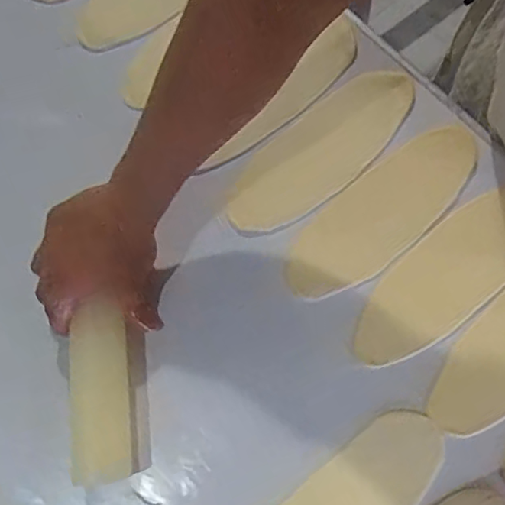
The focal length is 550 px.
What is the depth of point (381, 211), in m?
0.557
